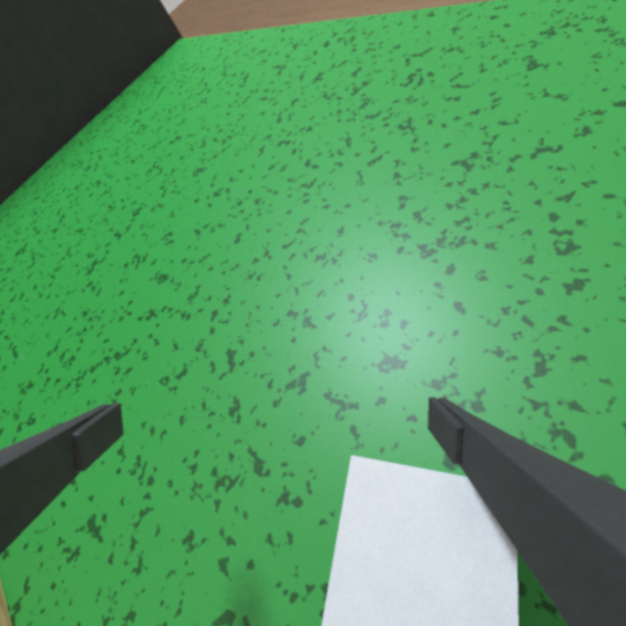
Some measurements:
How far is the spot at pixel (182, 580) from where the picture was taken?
Roughly 148 millimeters.
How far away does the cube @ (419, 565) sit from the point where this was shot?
Depth: 86 millimeters.
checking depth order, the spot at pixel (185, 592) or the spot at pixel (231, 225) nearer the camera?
The spot at pixel (185, 592) is closest.
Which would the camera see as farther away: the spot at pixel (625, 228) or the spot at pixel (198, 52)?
the spot at pixel (198, 52)
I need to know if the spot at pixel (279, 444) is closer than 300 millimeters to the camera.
Yes
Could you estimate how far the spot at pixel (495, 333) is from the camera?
Roughly 150 millimeters from the viewpoint.
